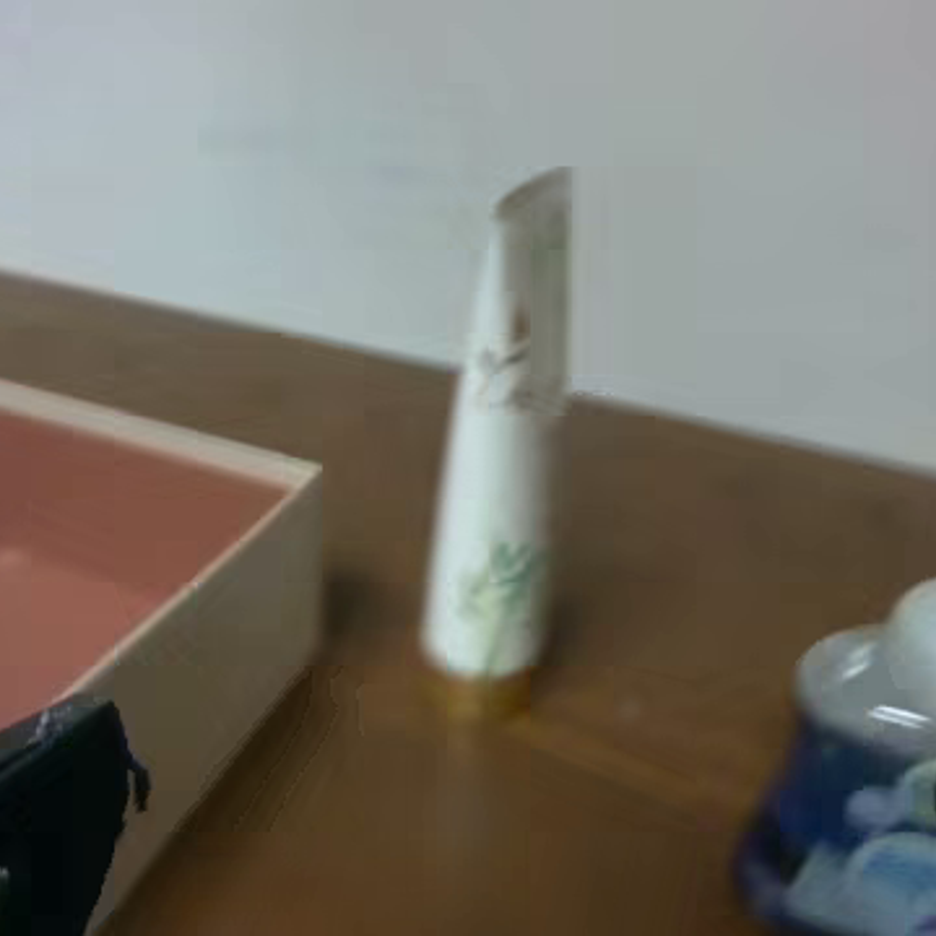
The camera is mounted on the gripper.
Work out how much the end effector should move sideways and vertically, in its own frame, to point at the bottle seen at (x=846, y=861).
Go 0.097 metres to the right and 0.143 metres down.
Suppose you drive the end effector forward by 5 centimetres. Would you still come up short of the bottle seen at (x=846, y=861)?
Yep.
